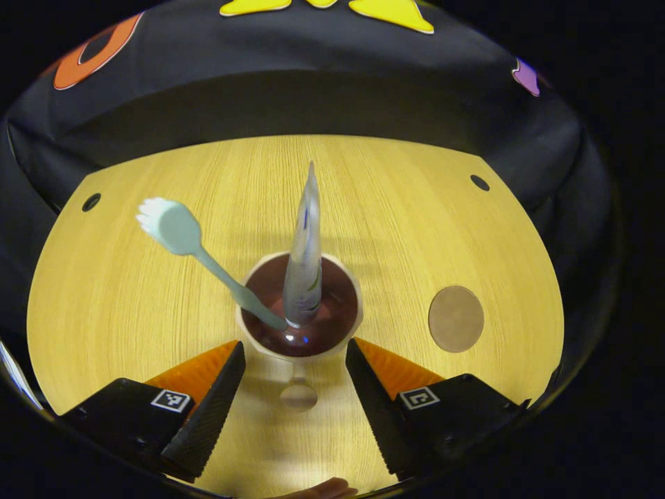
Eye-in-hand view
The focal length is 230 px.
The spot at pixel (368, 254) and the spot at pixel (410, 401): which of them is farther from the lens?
That's the spot at pixel (368, 254).

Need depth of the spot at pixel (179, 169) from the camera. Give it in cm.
It's roughly 29.8 cm from the lens.

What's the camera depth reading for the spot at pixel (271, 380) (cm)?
About 16.9 cm.

